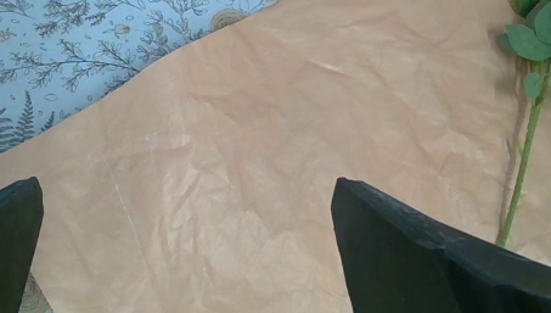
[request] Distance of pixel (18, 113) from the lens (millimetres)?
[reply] 372 mm
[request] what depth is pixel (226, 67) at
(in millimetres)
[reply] 417 mm
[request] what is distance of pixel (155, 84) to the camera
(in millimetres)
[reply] 385 mm
